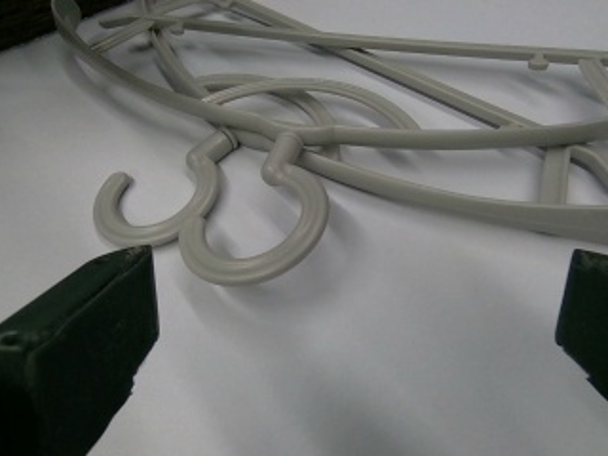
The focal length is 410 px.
What's the camera depth reading for the point at [63, 82]?
29.0 cm
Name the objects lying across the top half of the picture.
They are grey plastic clothes hangers.
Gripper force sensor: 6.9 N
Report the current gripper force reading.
The gripper force sensor reads 6.9 N.
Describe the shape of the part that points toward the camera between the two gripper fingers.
It is a rounded, open hook, curved almost like the letter C.
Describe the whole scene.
Grey plastic clothes hangers lie overlapping on a plain white surface, with their hooks toward the camera. Two dark gripper fingers reach in from the lower left and right, and there is a dark area in the top left corner.
Would you say the point at [574, 291] or the hooks @ [227, 228] is farther from the camera?
the hooks @ [227, 228]
